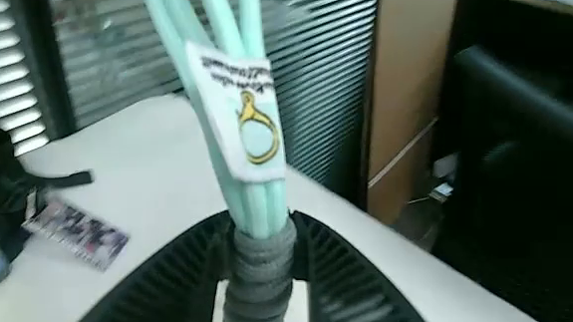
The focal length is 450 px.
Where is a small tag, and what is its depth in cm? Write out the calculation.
Pixel: (235, 87)
Edge pixels: (228, 56), (250, 181)
Size in pixels = √((250 - 228)² + (181 - 56)²) = 127 px
Real size ≈ 3.1 cm
Distance = focal length × real size / size in pixels = 450 × 3.1 / 127 = 11.0 cm
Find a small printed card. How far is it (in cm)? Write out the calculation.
Pixel: (89, 238)
Edge pixels: (40, 211), (118, 254)
Size in pixels = √((118 - 40)² + (254 - 211)²) = 89 px
Real size ≈ 9.4 cm
Distance = focal length × real size / size in pixels = 450 × 9.4 / 89 = 47.5 cm
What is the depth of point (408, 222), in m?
1.454
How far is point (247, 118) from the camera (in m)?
0.110
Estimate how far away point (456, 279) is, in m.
0.491
